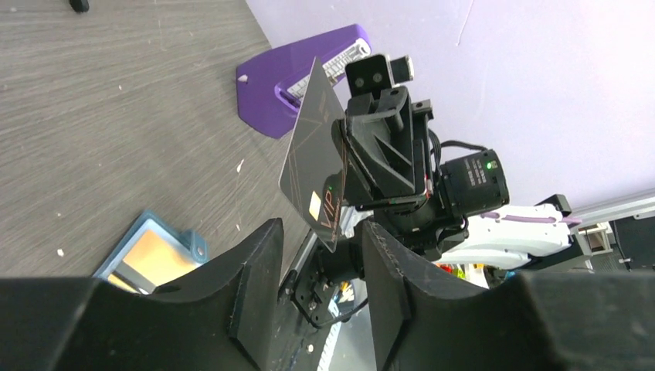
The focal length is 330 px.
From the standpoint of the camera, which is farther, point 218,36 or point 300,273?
point 218,36

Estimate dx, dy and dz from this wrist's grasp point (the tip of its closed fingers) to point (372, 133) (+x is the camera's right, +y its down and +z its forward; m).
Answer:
(0.033, -0.053, 0.071)

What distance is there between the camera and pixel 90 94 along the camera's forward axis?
30.4 centimetres

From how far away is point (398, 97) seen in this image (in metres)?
0.267

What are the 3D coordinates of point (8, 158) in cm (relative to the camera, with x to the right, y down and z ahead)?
(-22.9, -2.0, 23.6)

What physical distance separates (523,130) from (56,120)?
2.351 feet

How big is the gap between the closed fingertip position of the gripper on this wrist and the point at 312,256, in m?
0.366

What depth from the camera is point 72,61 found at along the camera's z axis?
30.0 cm

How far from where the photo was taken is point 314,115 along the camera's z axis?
163 millimetres

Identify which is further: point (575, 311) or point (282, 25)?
point (282, 25)

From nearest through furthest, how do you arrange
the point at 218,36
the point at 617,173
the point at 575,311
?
the point at 575,311 < the point at 218,36 < the point at 617,173

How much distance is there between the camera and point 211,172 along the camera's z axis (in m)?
0.400

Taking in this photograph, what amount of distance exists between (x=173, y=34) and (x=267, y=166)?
21.2cm

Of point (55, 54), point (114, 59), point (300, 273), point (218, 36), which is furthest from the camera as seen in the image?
point (218, 36)

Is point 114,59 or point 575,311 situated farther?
point 114,59

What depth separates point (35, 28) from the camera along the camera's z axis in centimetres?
28.3

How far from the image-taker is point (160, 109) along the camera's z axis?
1.203ft

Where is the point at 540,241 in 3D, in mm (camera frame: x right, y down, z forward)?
(280, 72, 435)

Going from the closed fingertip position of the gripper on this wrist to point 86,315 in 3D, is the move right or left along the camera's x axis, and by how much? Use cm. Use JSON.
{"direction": "left", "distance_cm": 2.0}

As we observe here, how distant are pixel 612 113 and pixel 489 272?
3.132ft

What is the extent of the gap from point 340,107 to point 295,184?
2.88 inches

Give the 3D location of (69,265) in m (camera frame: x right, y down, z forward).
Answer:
(-0.192, 0.059, 0.247)

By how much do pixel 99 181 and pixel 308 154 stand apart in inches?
9.06

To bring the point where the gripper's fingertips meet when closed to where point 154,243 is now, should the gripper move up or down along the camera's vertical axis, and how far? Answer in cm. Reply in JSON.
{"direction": "down", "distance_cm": 3.2}

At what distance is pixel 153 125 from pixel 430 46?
19.76 inches

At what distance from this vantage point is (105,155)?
0.976 feet

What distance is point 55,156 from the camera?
0.860 feet
